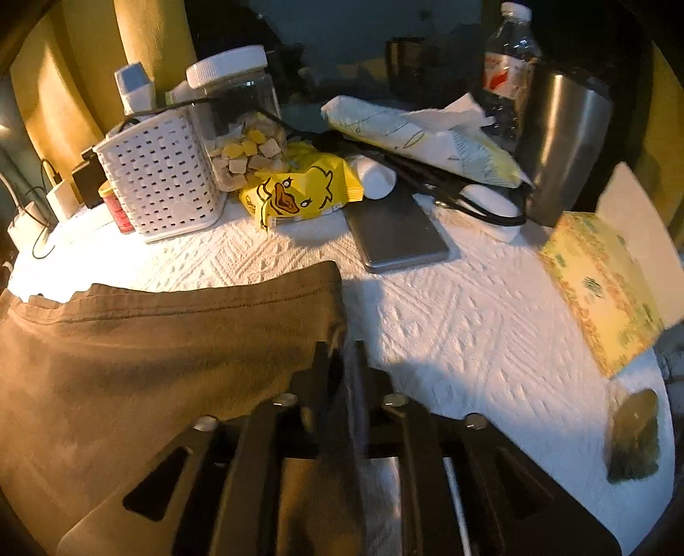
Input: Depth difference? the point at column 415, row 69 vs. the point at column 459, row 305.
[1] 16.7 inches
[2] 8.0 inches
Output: [2] 8.0 inches
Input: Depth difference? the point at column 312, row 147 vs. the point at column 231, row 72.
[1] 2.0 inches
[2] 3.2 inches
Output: [2] 3.2 inches
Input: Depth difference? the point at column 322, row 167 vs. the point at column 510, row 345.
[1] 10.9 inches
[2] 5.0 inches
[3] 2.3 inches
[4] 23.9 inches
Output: [3] 2.3 inches
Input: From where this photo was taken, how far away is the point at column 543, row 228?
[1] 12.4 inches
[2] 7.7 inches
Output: [2] 7.7 inches
